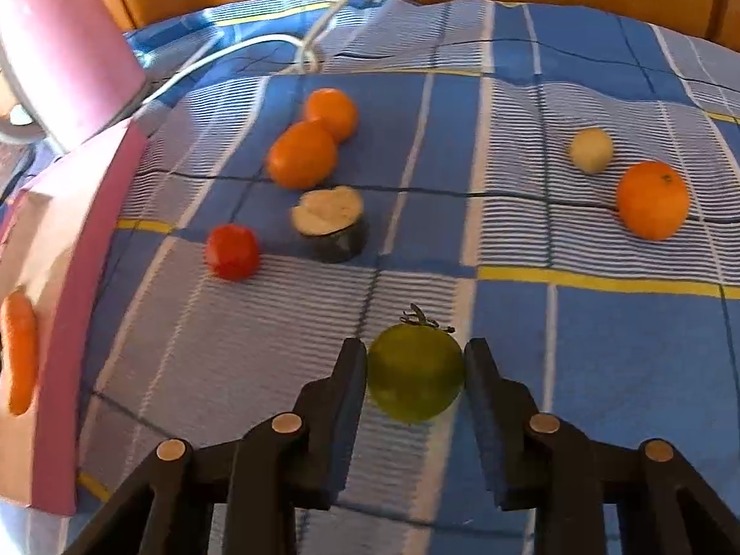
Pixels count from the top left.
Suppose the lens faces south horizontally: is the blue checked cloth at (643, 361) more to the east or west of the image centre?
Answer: West.
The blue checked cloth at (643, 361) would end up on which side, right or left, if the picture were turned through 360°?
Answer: Right.
